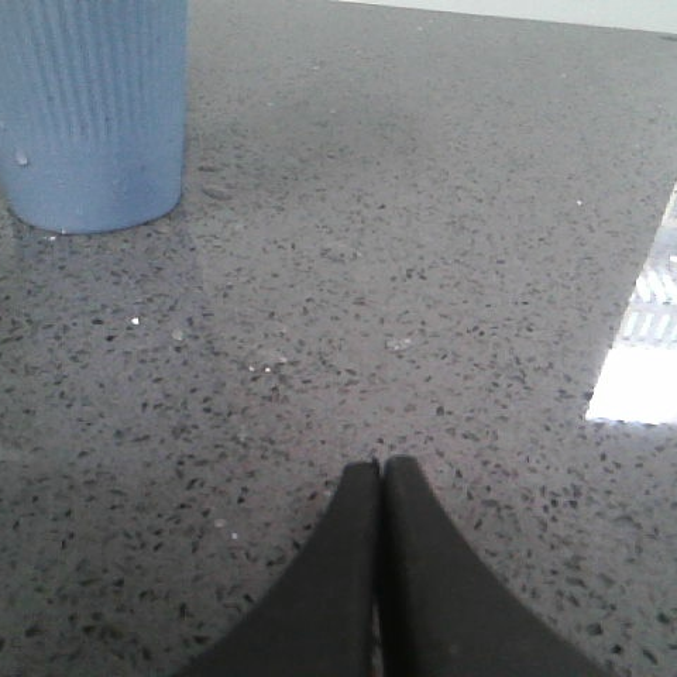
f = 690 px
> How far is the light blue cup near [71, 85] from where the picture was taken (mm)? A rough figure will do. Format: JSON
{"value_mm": 192}
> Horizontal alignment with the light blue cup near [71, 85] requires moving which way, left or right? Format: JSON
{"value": "left"}
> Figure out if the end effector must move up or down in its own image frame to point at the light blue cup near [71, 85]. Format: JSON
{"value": "up"}
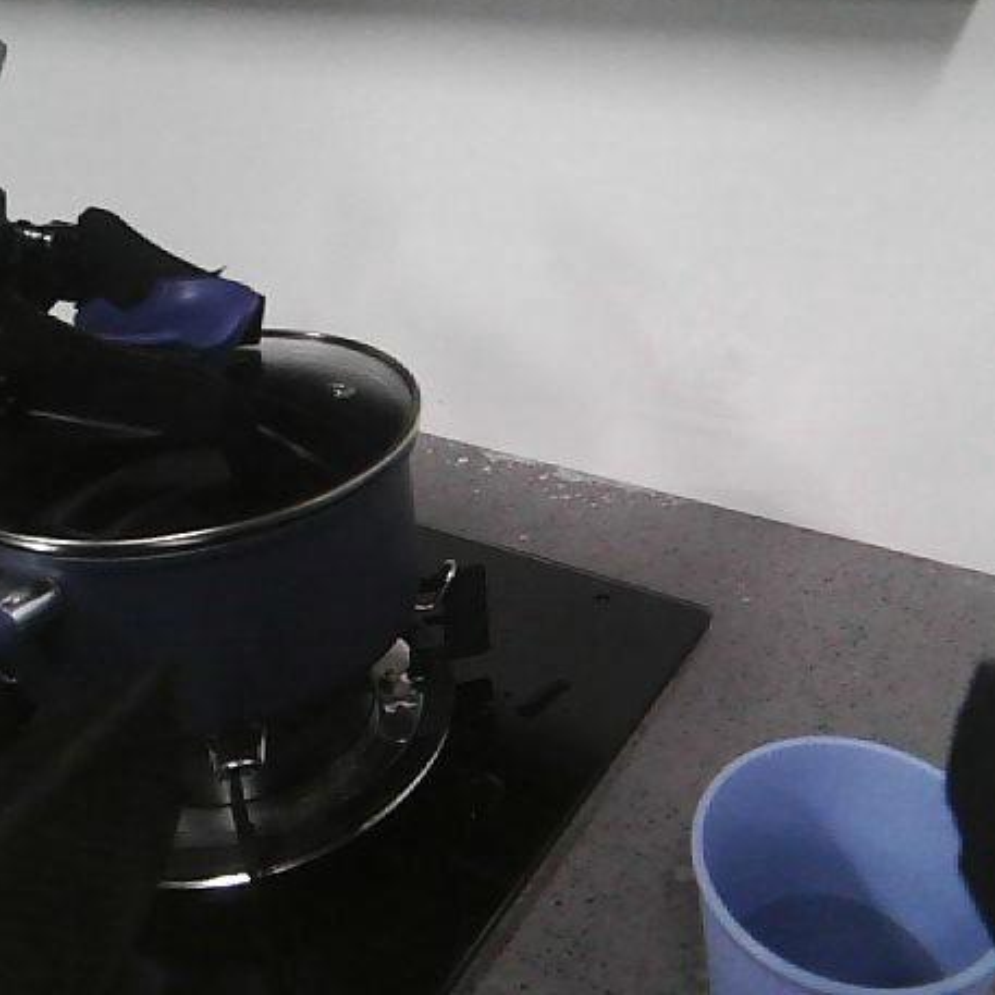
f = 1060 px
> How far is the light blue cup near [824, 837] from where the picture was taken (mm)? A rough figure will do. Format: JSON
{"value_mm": 316}
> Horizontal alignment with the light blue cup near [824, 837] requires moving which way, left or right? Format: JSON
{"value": "right"}
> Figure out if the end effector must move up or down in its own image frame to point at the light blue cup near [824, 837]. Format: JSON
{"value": "down"}
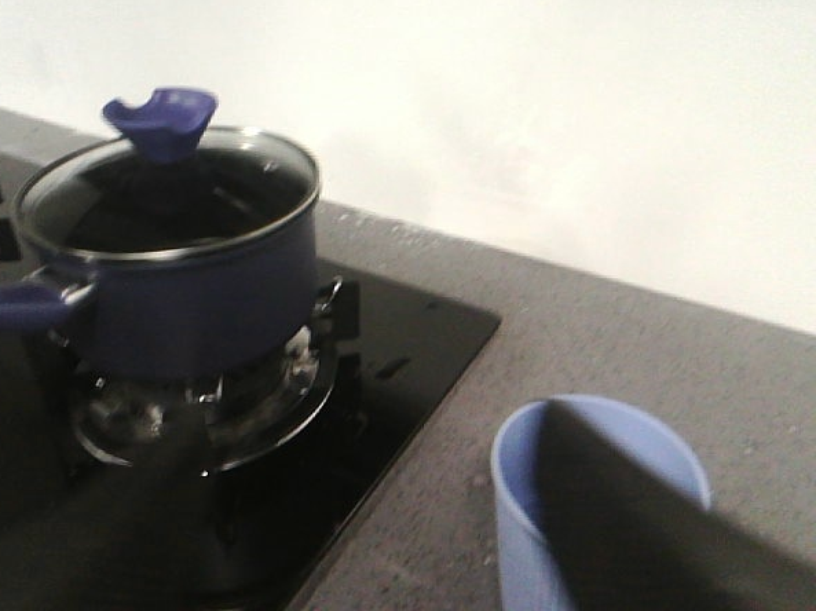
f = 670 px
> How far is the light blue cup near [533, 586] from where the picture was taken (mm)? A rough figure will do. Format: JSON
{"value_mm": 266}
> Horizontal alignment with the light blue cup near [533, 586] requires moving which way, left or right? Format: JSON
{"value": "right"}
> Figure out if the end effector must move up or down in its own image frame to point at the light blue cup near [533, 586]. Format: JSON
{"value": "down"}
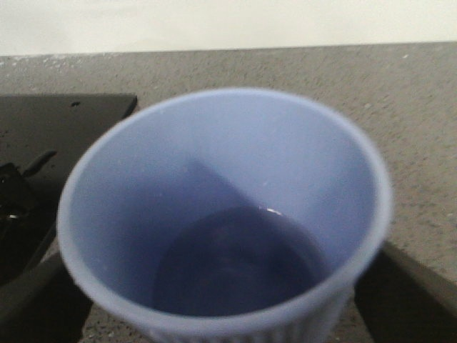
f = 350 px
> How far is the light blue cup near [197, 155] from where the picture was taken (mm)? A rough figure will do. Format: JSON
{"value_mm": 129}
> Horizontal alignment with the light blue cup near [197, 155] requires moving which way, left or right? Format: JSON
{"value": "left"}
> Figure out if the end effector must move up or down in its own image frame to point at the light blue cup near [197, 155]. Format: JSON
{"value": "up"}
